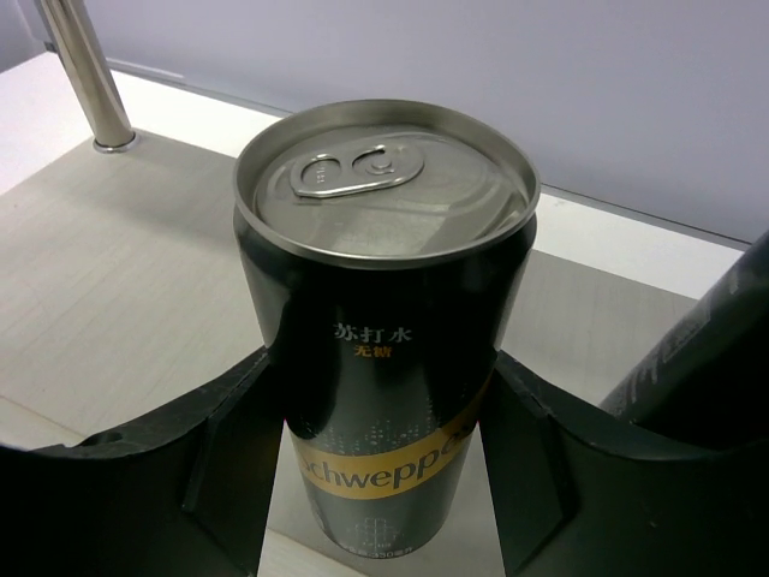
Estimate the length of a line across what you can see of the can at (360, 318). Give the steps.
True size ≈ 5.4 cm
Opposite edges: (249, 283), (494, 361)
Size in pixels = √((494 − 249)² + (361 − 283)²) = 257 px
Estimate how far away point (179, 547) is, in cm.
7.3
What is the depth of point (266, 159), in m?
0.089
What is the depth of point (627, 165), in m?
0.414
